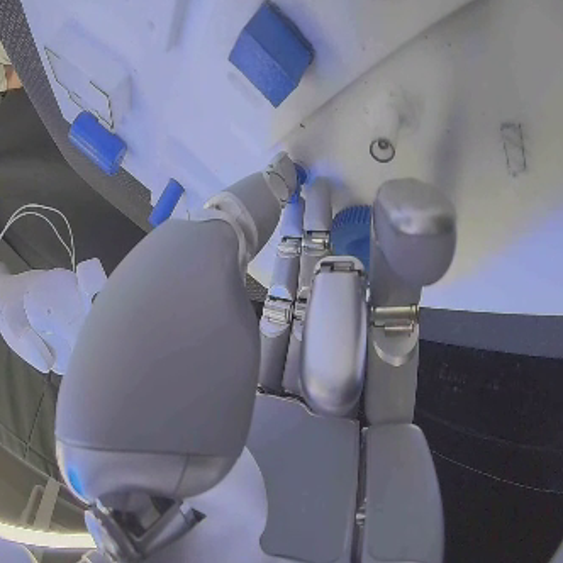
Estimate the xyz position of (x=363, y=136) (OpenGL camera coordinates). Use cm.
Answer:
(3.7, 4.9, -9.1)

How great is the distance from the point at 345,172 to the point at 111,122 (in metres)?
0.17

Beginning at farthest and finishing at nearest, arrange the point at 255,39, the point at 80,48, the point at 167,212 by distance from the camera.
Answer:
the point at 167,212 > the point at 80,48 > the point at 255,39

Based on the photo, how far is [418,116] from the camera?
0.07 meters

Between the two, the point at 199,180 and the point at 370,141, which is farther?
the point at 199,180

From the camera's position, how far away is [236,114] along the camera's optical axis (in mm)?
105

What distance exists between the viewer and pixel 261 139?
4.45 inches

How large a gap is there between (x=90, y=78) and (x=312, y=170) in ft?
0.48

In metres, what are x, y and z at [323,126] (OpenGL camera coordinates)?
(0.021, 0.055, -0.095)

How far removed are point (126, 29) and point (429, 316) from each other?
0.921ft

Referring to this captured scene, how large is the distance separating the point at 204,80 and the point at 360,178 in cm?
8.9

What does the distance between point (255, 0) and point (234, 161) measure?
9.0 centimetres

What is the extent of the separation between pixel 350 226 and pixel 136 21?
143mm

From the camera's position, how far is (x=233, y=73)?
0.08 m

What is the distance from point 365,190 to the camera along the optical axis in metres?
0.12

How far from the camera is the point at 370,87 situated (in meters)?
0.07

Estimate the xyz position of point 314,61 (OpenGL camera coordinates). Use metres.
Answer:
(0.014, 0.059, -0.065)

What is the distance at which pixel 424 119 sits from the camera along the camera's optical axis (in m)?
0.07

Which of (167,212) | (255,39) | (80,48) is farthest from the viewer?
(167,212)

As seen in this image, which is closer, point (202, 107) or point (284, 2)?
point (284, 2)

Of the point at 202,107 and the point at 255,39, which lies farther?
the point at 202,107

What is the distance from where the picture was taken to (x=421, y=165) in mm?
87

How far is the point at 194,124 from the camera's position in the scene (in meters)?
0.12
